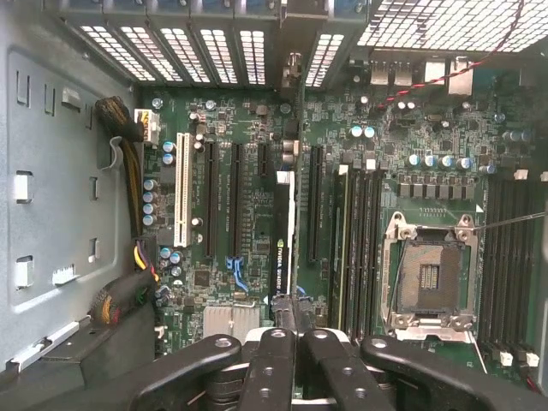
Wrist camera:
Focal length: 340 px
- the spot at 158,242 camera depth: 26.5 centimetres
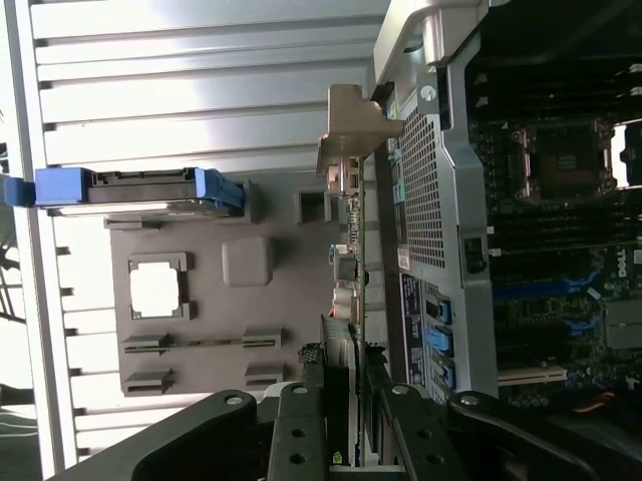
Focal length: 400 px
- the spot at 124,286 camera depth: 37.5 centimetres
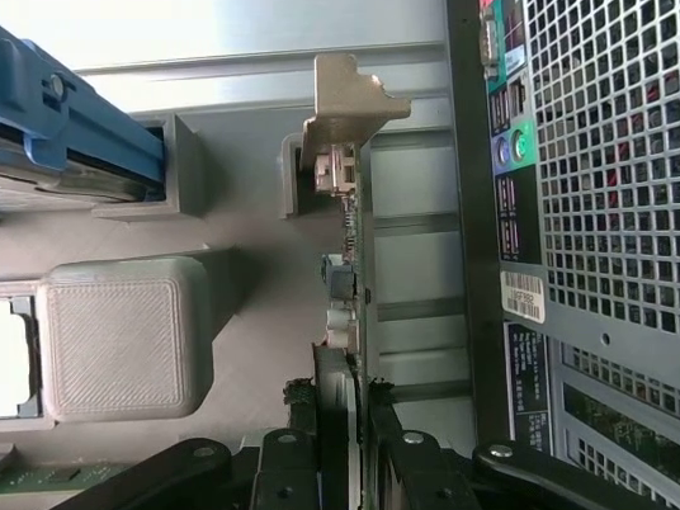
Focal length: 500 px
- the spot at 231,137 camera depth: 22.6 centimetres
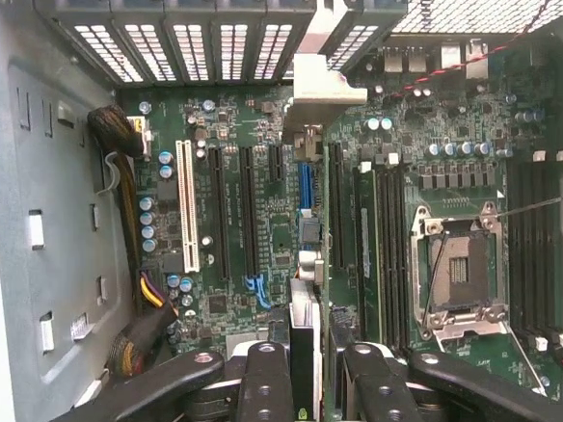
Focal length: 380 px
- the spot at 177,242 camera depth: 25.8 centimetres
